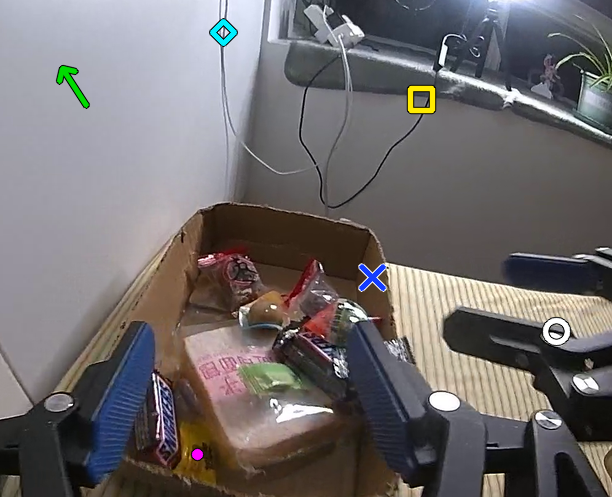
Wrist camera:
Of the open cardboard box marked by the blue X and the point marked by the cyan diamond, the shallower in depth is the open cardboard box marked by the blue X.
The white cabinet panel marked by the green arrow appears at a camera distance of eighteen centimetres.
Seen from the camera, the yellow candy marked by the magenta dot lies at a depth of twenty centimetres.
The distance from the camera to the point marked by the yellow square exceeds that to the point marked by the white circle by fifty-one centimetres.
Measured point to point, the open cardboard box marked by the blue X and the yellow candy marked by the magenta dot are twenty-one centimetres apart.
